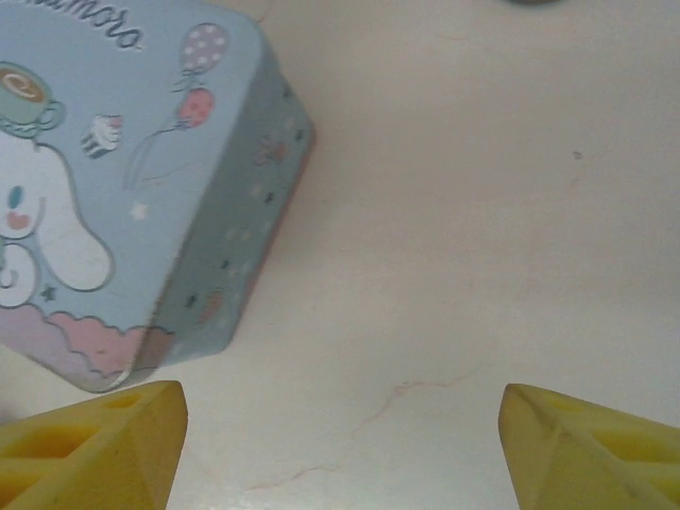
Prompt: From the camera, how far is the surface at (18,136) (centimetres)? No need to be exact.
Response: 14 centimetres

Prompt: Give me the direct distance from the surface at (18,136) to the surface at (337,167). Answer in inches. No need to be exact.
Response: 5 inches

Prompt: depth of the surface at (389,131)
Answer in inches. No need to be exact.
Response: 8 inches

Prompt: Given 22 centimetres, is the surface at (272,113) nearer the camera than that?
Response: yes

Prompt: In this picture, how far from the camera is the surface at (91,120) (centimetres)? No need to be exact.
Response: 14 centimetres

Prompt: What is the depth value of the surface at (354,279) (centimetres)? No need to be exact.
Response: 19 centimetres

